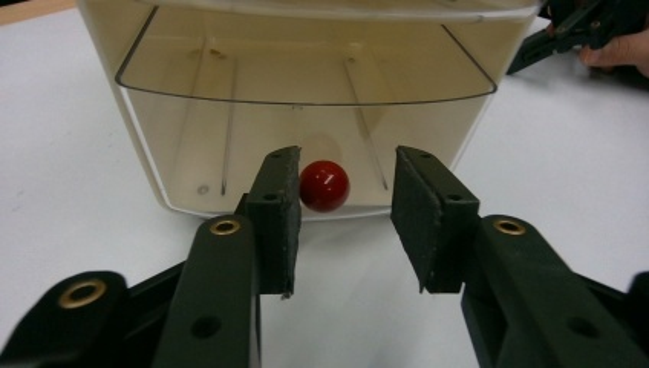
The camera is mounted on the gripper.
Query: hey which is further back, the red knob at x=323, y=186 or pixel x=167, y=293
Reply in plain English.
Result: The red knob at x=323, y=186 is more distant.
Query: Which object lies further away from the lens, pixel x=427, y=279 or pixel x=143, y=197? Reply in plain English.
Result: It would be pixel x=143, y=197.
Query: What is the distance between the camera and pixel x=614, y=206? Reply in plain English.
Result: About 19.6 centimeters from the camera.
